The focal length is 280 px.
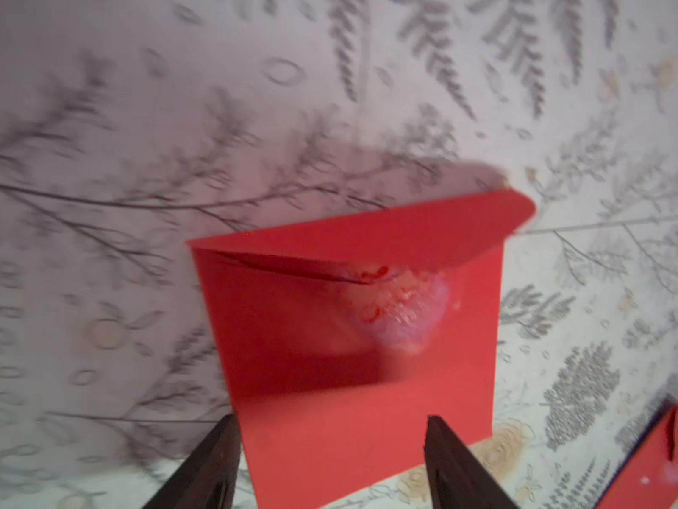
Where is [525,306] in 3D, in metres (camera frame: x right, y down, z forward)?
(0.080, 0.021, 0.121)

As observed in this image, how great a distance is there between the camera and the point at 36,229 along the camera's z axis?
0.066 meters

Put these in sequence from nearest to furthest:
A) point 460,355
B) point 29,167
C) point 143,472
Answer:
point 29,167, point 143,472, point 460,355

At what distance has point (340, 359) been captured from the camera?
9.7cm

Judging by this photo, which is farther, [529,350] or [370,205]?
[529,350]

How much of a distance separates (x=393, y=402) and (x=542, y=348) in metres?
0.078

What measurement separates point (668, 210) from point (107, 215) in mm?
222

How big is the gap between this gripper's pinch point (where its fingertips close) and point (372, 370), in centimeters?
2.0

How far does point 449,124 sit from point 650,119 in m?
0.096

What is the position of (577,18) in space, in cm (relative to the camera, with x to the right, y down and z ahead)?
(7.9, -7.3, 9.6)

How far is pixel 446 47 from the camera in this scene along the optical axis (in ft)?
0.279

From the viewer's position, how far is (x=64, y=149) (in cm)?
6.5

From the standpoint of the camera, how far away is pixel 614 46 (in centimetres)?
10.3

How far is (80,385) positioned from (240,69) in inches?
3.49

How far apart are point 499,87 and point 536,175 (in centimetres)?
3.4

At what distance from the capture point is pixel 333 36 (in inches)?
2.95

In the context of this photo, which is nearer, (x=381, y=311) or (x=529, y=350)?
(x=381, y=311)

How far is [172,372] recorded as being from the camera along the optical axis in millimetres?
83

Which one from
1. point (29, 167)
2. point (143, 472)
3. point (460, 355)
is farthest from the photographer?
point (460, 355)

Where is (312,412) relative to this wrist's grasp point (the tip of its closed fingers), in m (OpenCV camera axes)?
(-0.009, -0.002, 0.005)

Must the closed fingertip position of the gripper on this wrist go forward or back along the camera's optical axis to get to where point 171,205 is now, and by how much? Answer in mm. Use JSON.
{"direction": "back", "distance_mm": 20}

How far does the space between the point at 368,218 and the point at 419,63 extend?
1.72 inches

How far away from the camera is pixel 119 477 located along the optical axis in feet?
0.276

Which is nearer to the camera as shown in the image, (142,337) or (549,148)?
(142,337)

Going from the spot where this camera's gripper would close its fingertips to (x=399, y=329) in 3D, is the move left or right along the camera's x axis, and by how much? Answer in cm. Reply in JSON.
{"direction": "right", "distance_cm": 2.2}

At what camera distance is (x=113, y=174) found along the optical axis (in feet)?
0.224

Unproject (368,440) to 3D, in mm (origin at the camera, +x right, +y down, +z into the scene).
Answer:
(12, 68, 109)
